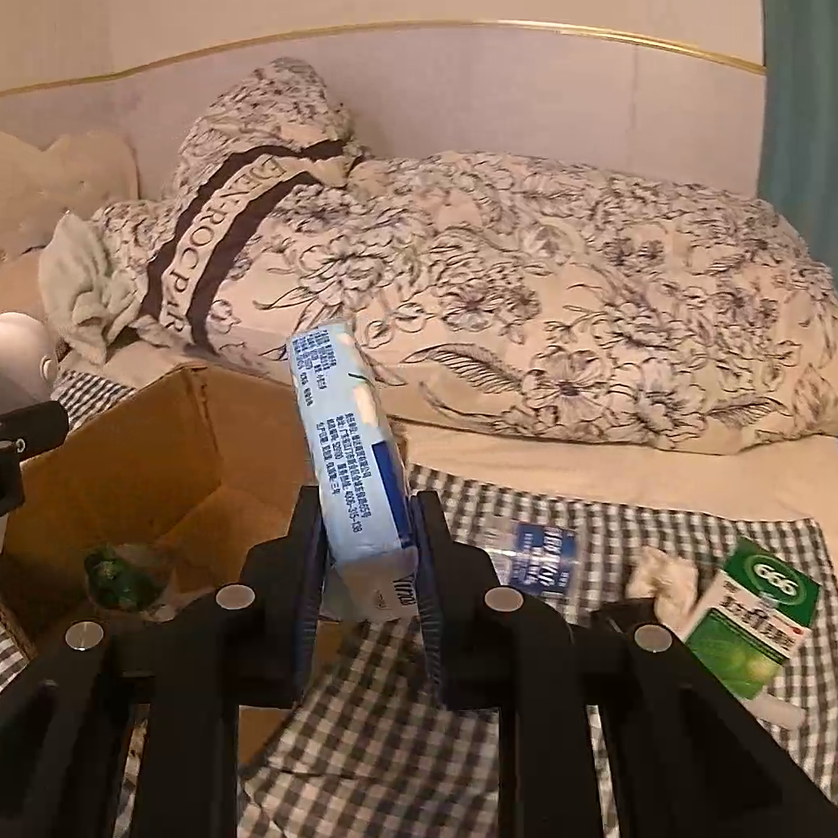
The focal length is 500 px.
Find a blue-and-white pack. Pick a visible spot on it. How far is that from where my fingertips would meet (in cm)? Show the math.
Where the fingertips would meet: at (371, 513), depth ~ 12.9 cm
Blue-and-white pack: at (348, 435), depth ~ 11.5 cm
Forward = object depth - fingertip depth = 11.5 - 12.9 = -1.4 cm
Right of the fingertips ~ -0.6 cm
Down from the fingertips ~ -2.2 cm
Distance = sqrt(forward**2 + right**2 + down**2) = sqrt((-1.4)**2 + (-0.6)**2 + (-2.2)**2) = 2.7 cm
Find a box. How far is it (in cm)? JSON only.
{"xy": [200, 465], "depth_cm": 47.7}
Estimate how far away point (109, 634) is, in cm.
6.5
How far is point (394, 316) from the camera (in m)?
0.576
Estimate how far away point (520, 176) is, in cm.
71.8
